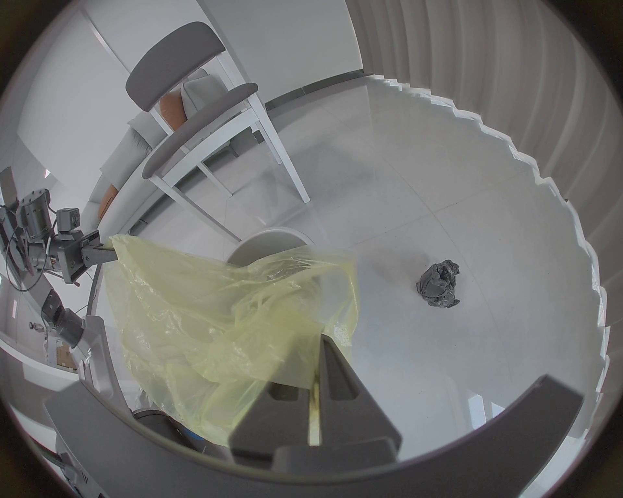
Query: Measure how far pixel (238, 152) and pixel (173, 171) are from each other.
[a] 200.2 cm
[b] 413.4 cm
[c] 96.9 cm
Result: c
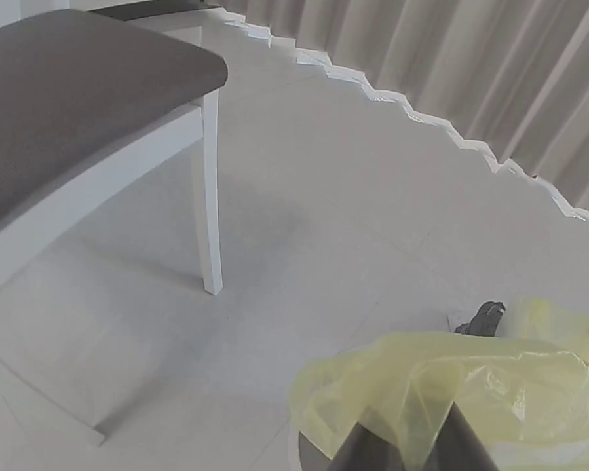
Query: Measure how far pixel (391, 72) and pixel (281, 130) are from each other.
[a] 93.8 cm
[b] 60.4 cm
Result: b
